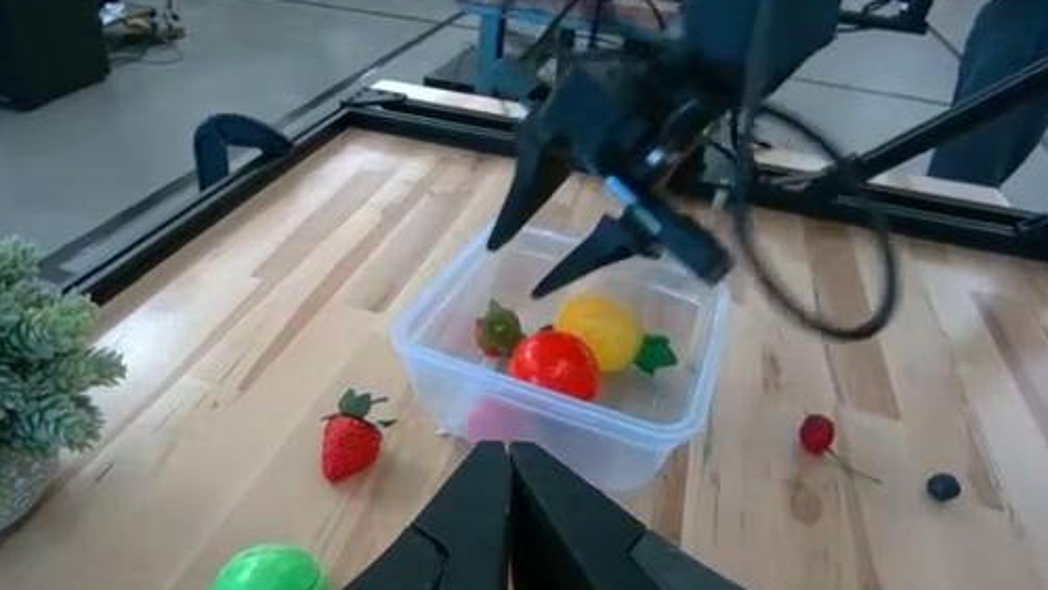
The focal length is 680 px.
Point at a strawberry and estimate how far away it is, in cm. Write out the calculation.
Pixel: (351, 439)
Edges: (331, 479), (371, 395)
Size in the image = √((371 - 331)² + (479 - 395)²) = 93 px
True size ≈ 5.3 cm
Depth = focal length × true size / size in the image = 680 × 5.3 / 93 = 38.8 cm
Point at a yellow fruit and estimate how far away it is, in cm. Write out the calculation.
Pixel: (593, 320)
Edges: (571, 300), (635, 358)
Size in the image = √((635 - 571)² + (358 - 300)²) = 86 px
True size ≈ 5.4 cm
Depth = focal length × true size / size in the image = 680 × 5.4 / 86 = 42.7 cm
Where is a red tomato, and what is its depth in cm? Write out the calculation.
Pixel: (551, 364)
Edges: (516, 348), (599, 374)
Size in the image = √((599 - 516)² + (374 - 348)²) = 87 px
True size ≈ 5.0 cm
Depth = focal length × true size / size in the image = 680 × 5.0 / 87 = 39.1 cm
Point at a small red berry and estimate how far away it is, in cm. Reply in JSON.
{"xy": [818, 427], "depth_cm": 40.7}
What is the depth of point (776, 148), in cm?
75.8
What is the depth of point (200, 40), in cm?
410.5
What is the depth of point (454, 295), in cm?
42.9
